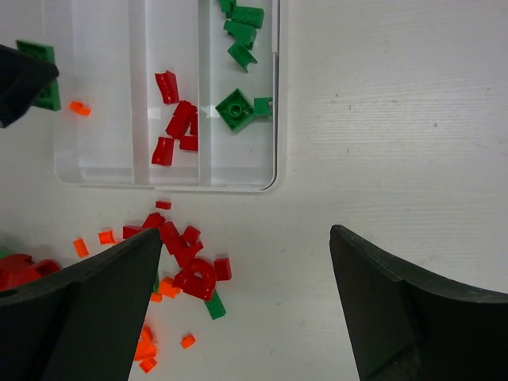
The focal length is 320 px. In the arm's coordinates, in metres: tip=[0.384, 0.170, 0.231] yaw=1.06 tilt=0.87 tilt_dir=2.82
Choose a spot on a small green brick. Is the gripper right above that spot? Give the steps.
Small green brick: at (235, 109)
Going straight down, the gripper lands at: (292, 205)
Gap right in the picture ~ -0.055 m
Gap up in the picture ~ 0.103 m
Picture right, in the arm's axes = (cos(yaw), sin(yaw)) = (cos(1.06), sin(1.06)) = (0.489, 0.872)
Picture up, in the arm's axes = (-sin(yaw), cos(yaw)) = (-0.872, 0.489)
Move = gap right * picture right + gap up * picture up = -0.055 * (0.489, 0.872) + 0.103 * (-0.872, 0.489) = (-0.117, 0.002) m
New position = tip + move = (0.384, 0.170) + (-0.117, 0.002) = (0.267, 0.172) m
Distance to move = sqrt((-0.117)**2 + 0.002**2) = 0.117 m
Lined up (within 0.02 m)? 0.117 >= 0.02, so no
